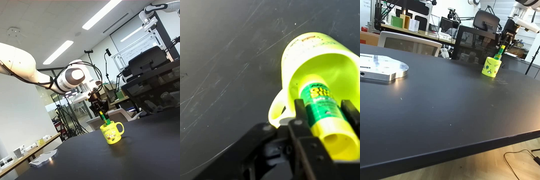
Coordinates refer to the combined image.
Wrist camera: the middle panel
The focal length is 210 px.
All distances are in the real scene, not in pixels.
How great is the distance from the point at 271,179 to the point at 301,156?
1.057 ft

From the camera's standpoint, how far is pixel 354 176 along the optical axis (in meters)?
0.09

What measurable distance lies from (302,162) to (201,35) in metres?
0.23

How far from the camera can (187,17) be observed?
265mm

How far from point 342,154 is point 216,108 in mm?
220

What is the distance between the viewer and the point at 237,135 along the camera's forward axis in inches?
13.27

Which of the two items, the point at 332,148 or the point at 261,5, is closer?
the point at 332,148

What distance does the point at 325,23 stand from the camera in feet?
0.87

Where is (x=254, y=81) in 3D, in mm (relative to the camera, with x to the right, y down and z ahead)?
(-21, -11, 298)

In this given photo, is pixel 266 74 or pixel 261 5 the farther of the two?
pixel 266 74

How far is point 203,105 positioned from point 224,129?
50 mm

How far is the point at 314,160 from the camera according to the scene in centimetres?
8.7

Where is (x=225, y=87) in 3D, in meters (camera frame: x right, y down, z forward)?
(-0.062, -0.003, 0.302)

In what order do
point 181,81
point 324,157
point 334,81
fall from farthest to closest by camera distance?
point 181,81 > point 334,81 > point 324,157

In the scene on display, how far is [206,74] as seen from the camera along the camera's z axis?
0.29 metres

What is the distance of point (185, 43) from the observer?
0.28m

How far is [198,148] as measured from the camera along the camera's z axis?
1.140 ft
